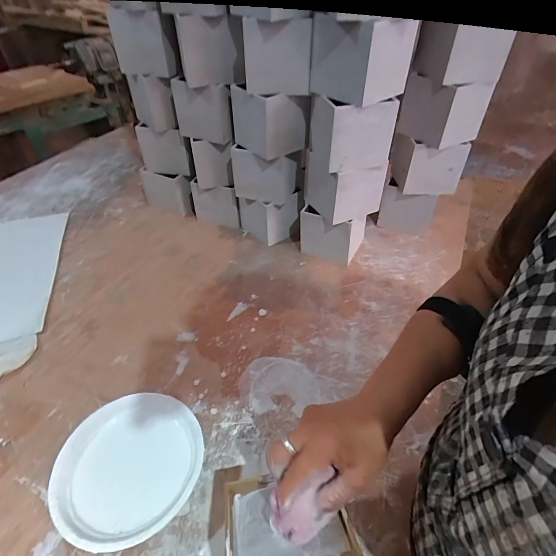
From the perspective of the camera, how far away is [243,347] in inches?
24.59

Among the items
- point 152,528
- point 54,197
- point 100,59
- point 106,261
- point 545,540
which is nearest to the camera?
point 545,540

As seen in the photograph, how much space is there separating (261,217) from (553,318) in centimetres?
63.0

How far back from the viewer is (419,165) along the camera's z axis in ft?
2.356

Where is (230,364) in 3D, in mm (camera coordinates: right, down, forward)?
(-78, 142, 597)

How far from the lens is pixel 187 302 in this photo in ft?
2.314

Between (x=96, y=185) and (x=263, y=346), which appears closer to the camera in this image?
(x=263, y=346)

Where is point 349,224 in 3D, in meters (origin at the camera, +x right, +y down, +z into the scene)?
(0.139, -0.104, 0.709)

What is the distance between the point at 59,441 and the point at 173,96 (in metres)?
0.696

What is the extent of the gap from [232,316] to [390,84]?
464mm

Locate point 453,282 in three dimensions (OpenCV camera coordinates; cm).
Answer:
(19.0, 0.5, 39.5)

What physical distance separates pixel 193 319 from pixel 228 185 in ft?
1.112

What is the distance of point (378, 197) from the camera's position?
695mm

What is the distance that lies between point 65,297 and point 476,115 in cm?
86.5

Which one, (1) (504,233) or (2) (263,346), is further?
(2) (263,346)

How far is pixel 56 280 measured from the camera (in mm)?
746

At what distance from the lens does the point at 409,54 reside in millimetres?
561

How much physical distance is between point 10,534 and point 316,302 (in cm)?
53.4

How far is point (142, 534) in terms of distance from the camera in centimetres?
38.5

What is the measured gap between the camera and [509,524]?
195 mm

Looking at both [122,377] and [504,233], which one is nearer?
[504,233]

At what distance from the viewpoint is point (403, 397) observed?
13.18 inches

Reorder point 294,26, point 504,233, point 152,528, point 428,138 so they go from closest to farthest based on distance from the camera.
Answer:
point 504,233 → point 152,528 → point 294,26 → point 428,138
